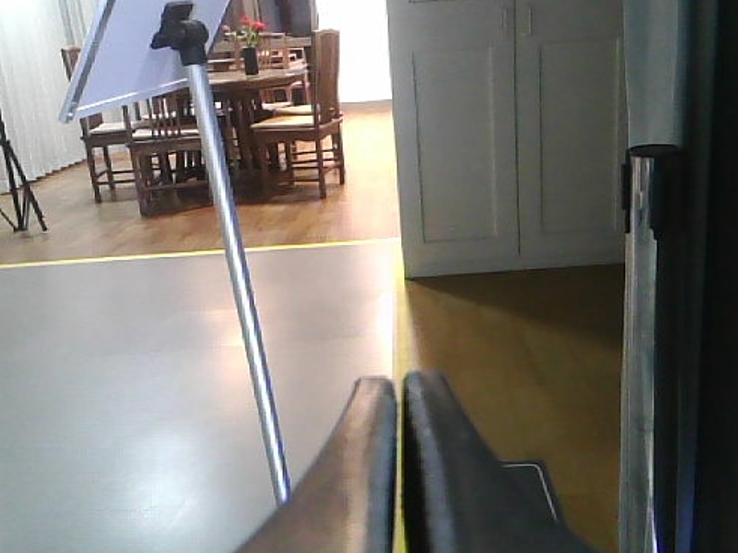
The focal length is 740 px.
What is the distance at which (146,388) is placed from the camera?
92.97 inches

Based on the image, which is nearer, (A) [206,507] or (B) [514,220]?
(A) [206,507]

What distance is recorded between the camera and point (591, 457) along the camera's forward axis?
70.37 inches

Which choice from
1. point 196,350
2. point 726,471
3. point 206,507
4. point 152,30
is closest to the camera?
point 152,30

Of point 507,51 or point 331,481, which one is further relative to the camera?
point 507,51

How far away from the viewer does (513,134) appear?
2847 millimetres

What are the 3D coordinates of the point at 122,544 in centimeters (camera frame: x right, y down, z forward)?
(-53.1, 57.8, 166.9)

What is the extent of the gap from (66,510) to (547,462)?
1.138m

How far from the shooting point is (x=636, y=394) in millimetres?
960

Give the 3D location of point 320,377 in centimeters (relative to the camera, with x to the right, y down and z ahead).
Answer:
(-15.0, 31.3, 232.3)

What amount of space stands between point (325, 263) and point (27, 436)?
58.63 inches

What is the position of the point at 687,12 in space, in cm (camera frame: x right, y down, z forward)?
(40.7, -33.7, 92.4)

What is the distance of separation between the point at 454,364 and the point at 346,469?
7.354ft

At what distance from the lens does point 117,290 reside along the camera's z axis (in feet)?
10.749

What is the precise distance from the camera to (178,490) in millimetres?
1835

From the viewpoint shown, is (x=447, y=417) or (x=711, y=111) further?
(x=711, y=111)

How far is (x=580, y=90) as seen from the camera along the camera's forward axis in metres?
2.786

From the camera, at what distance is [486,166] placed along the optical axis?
9.504 ft

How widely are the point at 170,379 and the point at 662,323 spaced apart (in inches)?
71.78

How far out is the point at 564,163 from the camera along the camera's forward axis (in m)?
2.890

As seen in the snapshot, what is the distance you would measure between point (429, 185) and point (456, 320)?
0.618 metres

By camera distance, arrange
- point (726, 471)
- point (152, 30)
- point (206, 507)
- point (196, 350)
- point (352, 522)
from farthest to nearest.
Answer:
point (196, 350) → point (206, 507) → point (726, 471) → point (152, 30) → point (352, 522)

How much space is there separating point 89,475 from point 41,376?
733 mm
